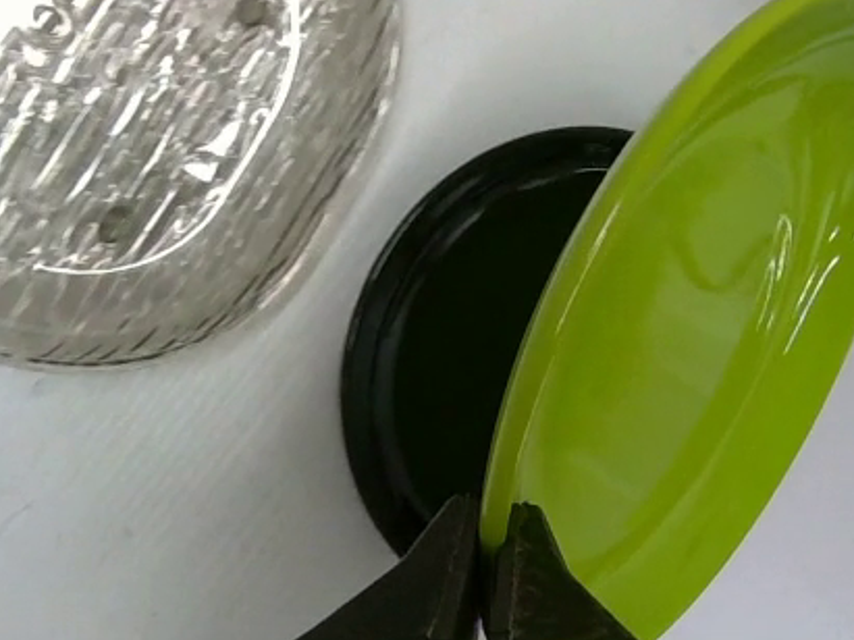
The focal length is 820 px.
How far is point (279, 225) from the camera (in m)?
0.213
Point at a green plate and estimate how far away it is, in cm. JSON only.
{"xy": [695, 323], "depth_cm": 19.1}
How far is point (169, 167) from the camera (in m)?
0.200
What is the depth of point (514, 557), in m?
0.111
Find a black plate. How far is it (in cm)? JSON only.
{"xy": [449, 296], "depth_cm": 22.5}
